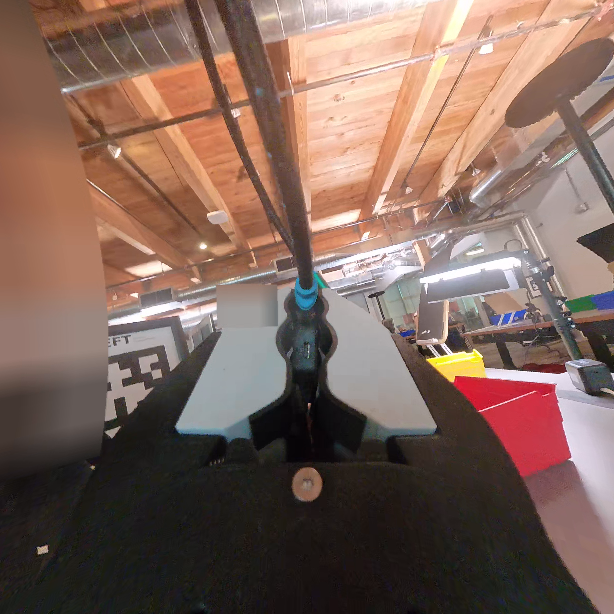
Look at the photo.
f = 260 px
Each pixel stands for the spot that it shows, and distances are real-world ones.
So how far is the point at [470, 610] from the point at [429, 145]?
16.1 feet.
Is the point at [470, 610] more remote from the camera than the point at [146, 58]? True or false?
False.
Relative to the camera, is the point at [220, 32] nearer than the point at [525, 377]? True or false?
False.
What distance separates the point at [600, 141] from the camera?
12.3 feet.
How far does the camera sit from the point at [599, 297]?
5.8 feet.
